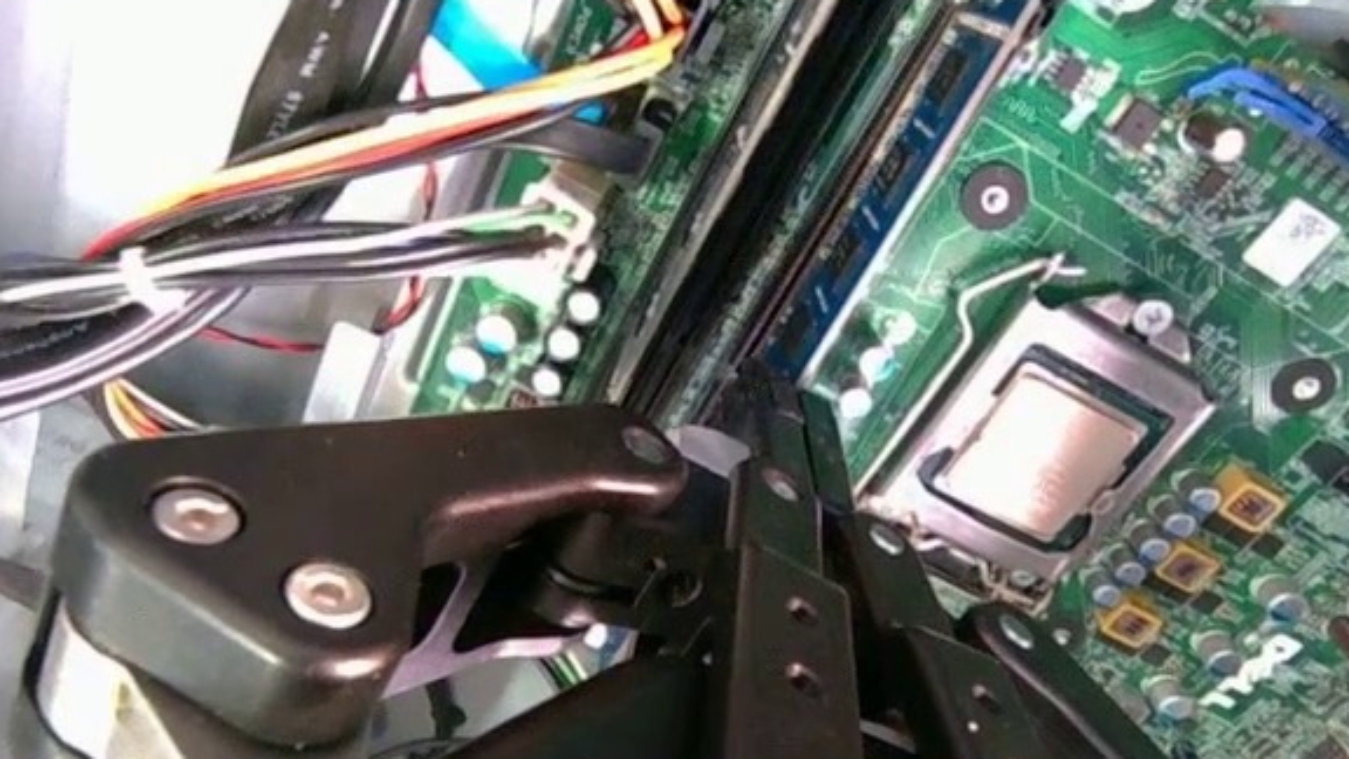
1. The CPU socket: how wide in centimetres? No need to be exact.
6 centimetres
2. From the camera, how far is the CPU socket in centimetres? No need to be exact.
18 centimetres
